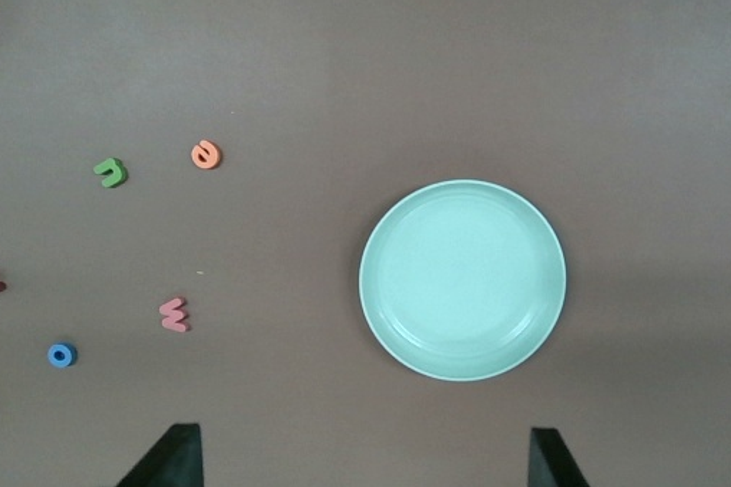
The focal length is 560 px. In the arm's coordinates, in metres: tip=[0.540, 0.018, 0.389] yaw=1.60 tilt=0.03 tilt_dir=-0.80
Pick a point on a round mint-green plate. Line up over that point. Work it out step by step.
Round mint-green plate: at (463, 280)
Going straight down, the gripper lands at: (401, 245)
Offset right in the picture ≈ 0.061 m
Offset up in the picture ≈ -0.037 m
Picture right, in the arm's axes = (cos(yaw), sin(yaw)) = (cos(1.60), sin(1.60)) = (-0.029, 1.000)
Picture up, in the arm's axes = (-sin(yaw), cos(yaw)) = (-1.000, -0.029)
Move = offset right × picture right + offset up × picture up = 0.061 × (-0.029, 1.000) + (-0.037) × (-1.000, -0.029) = (0.035, 0.062) m
New position = tip + move = (0.540, 0.018) + (0.035, 0.062) = (0.575, 0.080) m
Distance to move = √(0.035² + 0.062²) = 0.071 m
Lined up to begin with (within 0.02 m)? 0.071 ≥ 0.02, so no
